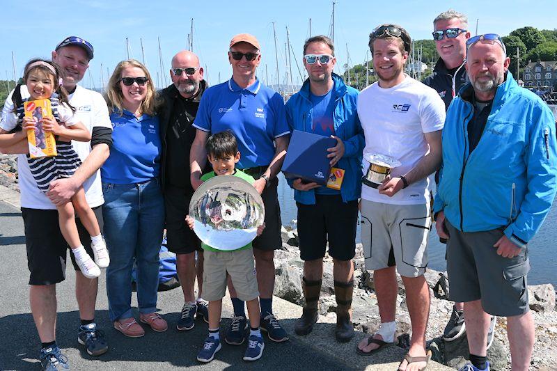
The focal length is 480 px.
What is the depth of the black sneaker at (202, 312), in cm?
477.7
